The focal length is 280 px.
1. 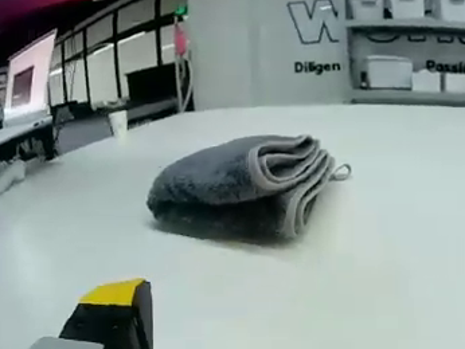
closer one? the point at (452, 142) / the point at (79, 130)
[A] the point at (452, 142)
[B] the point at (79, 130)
[A] the point at (452, 142)
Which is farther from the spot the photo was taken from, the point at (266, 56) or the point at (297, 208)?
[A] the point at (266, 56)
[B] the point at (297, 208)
[A] the point at (266, 56)
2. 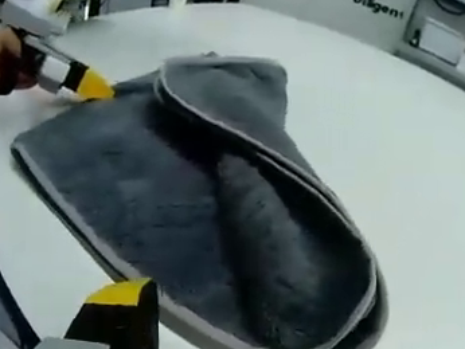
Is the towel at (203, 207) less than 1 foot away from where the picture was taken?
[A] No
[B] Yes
[B] Yes
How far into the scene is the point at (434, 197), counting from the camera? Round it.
1 foot
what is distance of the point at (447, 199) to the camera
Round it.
1 foot
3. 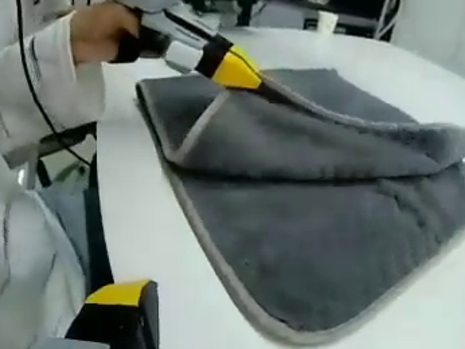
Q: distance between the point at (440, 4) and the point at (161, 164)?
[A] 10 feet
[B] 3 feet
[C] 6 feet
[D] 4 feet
[A] 10 feet
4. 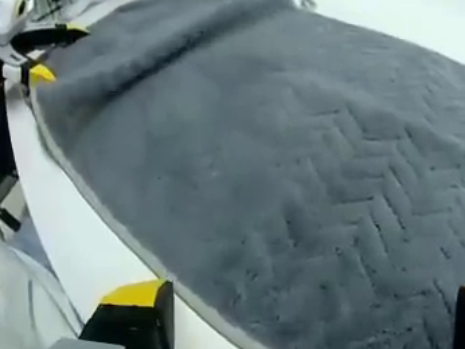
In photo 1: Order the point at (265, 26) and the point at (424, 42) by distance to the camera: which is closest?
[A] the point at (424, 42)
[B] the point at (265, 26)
[A] the point at (424, 42)
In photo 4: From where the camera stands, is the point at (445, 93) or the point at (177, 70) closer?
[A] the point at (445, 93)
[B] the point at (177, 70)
[A] the point at (445, 93)
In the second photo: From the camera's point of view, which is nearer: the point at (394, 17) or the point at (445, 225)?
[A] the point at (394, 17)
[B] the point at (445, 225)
[B] the point at (445, 225)
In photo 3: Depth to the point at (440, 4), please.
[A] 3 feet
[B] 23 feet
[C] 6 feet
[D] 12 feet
[C] 6 feet
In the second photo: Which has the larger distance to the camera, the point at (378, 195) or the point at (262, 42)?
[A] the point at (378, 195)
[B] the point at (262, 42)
[B] the point at (262, 42)
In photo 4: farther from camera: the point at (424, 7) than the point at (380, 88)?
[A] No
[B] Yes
[B] Yes
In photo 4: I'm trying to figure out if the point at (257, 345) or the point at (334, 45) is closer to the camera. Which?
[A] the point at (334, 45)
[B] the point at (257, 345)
[B] the point at (257, 345)
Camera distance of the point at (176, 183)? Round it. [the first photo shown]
1 foot
